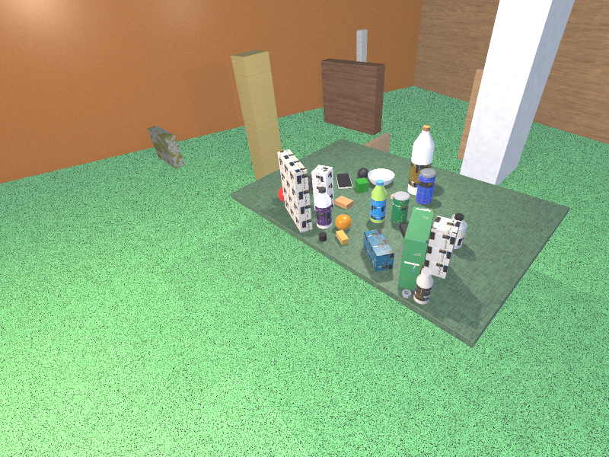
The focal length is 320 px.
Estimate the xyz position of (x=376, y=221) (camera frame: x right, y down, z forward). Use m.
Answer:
(0.304, -0.031, 1.362)

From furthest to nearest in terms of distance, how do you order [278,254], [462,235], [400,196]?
[278,254] → [400,196] → [462,235]

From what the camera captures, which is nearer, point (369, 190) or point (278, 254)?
point (369, 190)

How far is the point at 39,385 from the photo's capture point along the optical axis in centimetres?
157.4

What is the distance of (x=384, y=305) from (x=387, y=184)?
0.667 metres

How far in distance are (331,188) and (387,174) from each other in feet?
1.239

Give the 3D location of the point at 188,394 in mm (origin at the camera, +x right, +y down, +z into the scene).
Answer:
(-530, 760, 1475)

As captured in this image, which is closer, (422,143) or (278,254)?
(422,143)

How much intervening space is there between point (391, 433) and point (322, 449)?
11.07 inches

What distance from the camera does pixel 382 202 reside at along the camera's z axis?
1306mm

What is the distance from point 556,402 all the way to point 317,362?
3.266 feet

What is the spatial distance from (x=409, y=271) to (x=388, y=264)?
0.118 m

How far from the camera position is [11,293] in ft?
6.910

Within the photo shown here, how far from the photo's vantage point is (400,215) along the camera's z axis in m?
1.321

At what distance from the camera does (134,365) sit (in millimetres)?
1618

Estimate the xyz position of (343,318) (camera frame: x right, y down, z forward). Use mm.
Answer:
(210, 483, 1729)

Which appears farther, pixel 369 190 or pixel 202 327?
pixel 202 327

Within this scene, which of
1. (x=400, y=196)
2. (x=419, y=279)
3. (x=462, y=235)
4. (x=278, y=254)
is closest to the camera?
(x=419, y=279)

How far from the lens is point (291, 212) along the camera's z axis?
141.2 cm

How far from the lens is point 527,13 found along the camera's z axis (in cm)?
191.8

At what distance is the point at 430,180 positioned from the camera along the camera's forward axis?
53.71 inches

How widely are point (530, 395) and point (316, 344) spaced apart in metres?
0.931

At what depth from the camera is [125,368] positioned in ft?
5.277
